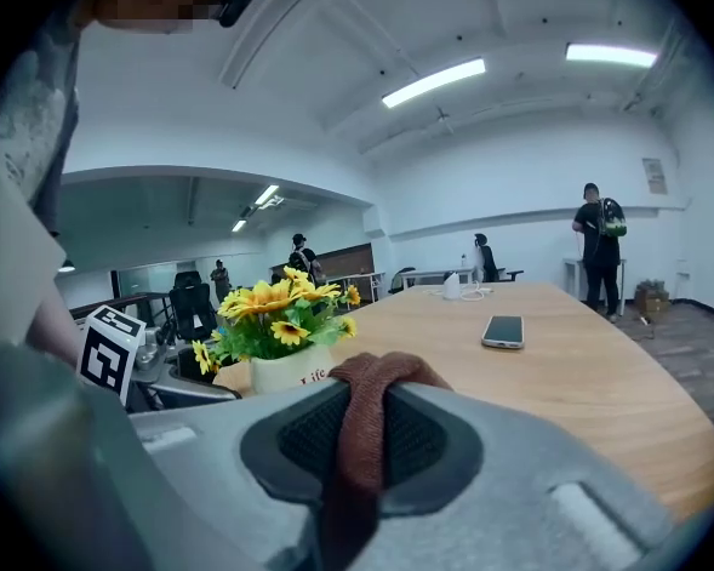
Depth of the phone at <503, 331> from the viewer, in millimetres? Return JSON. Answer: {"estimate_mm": 310}
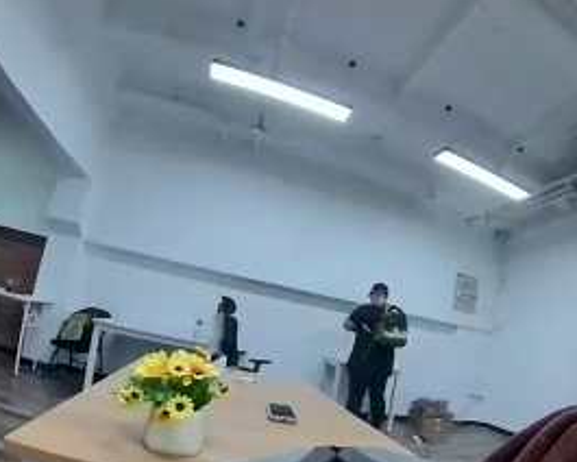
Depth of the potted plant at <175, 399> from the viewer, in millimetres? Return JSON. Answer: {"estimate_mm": 450}
